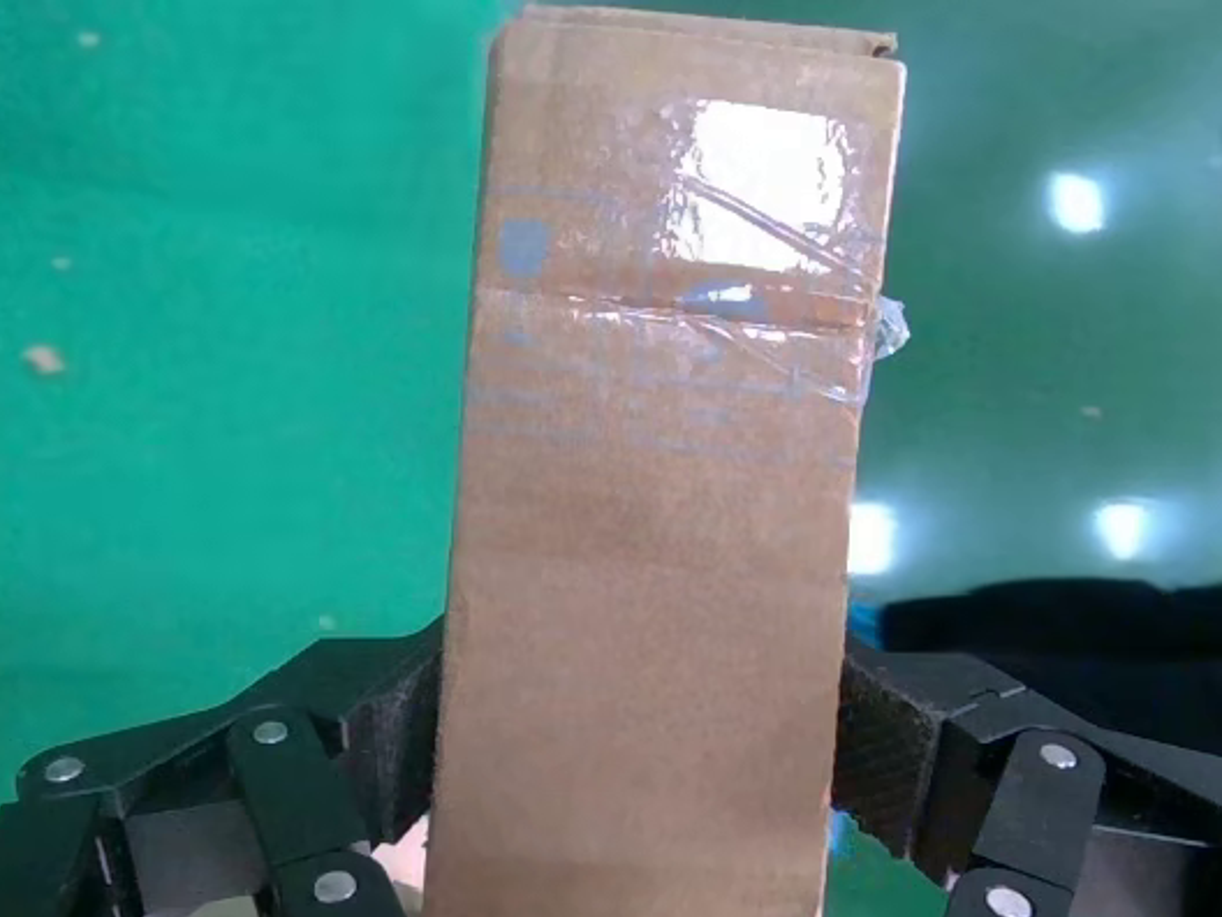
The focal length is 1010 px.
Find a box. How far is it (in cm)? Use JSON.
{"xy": [693, 137], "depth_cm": 12.2}
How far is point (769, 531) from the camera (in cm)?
12.7
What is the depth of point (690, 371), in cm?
12.4
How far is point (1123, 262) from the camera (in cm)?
90.6
